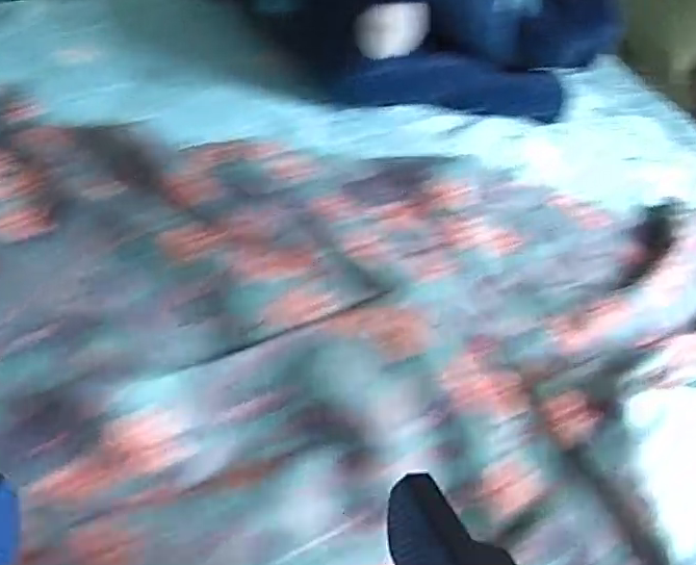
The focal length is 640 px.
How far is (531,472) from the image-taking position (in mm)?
193

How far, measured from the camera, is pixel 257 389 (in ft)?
0.642

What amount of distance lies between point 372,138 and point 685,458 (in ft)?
0.671

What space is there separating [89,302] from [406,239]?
12.9 centimetres

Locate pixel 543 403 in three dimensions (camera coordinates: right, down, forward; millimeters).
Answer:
(71, 41, 218)

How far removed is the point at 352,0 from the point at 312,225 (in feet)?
0.397

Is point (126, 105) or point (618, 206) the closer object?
point (126, 105)

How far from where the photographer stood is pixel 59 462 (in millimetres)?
166

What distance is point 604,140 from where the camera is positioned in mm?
428

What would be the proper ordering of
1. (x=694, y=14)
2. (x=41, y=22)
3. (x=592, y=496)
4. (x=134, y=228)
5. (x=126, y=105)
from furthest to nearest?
(x=694, y=14) > (x=41, y=22) > (x=126, y=105) > (x=134, y=228) > (x=592, y=496)

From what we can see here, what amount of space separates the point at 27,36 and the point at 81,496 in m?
0.291

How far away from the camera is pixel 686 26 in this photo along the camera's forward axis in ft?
2.537

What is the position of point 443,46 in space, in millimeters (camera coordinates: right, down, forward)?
(57, -129, 335)

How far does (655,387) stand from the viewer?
0.240m

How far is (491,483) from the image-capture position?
0.612ft

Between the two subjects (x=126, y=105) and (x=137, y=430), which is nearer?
(x=137, y=430)

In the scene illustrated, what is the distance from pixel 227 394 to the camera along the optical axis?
19.3cm

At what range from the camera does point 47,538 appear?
15.0 centimetres

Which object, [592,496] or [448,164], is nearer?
[592,496]

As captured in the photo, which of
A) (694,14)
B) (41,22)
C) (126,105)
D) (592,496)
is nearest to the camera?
(592,496)

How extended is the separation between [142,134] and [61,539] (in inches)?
7.23

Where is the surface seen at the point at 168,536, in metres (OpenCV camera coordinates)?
(-0.047, 0.069, 0.159)

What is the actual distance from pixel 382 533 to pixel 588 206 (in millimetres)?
236
